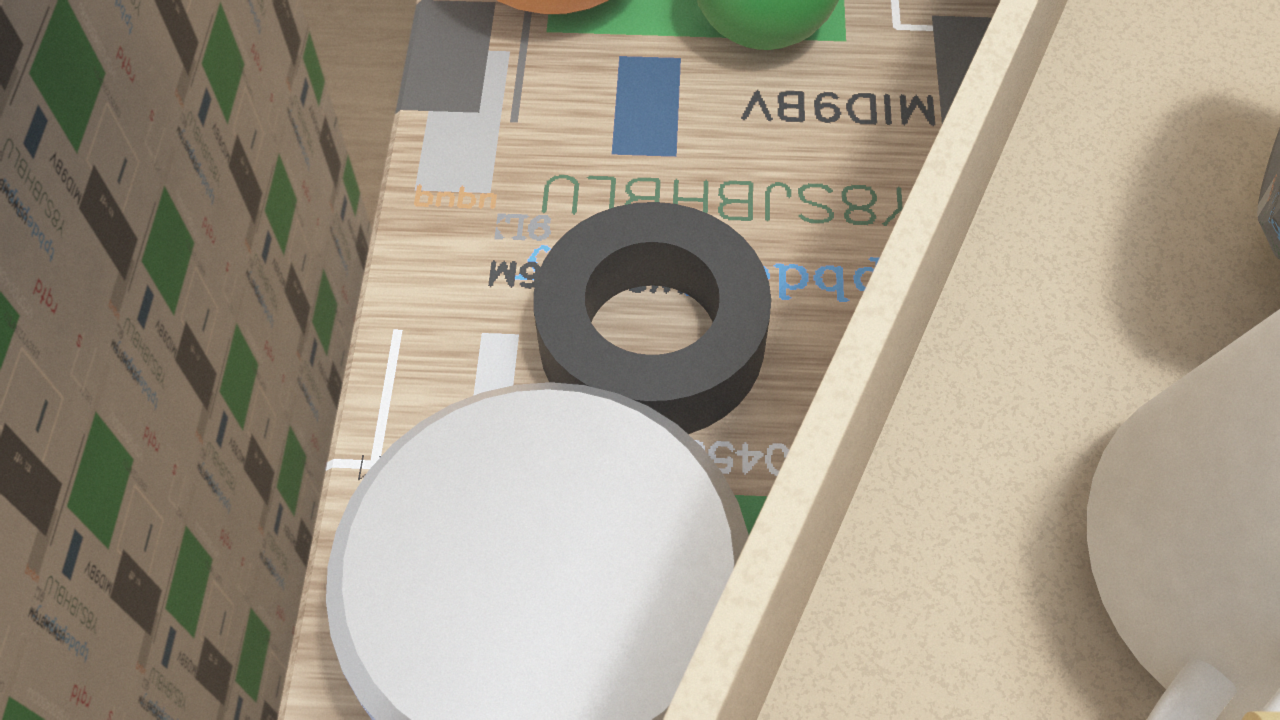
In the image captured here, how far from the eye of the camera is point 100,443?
747 millimetres

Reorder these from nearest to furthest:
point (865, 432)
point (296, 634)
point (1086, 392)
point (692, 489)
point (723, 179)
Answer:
1. point (865, 432)
2. point (692, 489)
3. point (296, 634)
4. point (1086, 392)
5. point (723, 179)

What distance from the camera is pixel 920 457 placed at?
29.6cm

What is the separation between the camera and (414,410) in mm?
307

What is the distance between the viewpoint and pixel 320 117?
3.833ft

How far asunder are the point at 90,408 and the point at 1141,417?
631 mm

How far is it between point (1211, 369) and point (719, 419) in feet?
0.37

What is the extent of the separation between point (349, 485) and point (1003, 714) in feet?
0.51

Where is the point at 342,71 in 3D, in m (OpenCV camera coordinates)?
(-0.359, -0.348, 1.532)

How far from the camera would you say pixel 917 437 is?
29.9cm

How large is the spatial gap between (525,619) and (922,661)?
88 millimetres

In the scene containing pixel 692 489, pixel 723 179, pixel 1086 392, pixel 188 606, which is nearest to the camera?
pixel 692 489

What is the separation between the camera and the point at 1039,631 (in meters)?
0.28

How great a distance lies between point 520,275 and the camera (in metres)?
0.33

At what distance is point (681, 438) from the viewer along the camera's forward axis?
0.868ft

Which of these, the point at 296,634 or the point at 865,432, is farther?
the point at 296,634

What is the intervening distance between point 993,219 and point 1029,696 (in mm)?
126

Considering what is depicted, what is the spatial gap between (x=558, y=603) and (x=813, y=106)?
0.17 m

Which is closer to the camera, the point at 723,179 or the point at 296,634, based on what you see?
the point at 296,634

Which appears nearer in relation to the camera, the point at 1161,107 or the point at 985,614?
the point at 985,614

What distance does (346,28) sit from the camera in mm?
1568

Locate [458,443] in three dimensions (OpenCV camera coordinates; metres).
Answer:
(-0.038, 0.017, 0.263)

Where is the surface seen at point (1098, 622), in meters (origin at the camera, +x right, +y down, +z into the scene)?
(0.100, 0.057, 0.276)
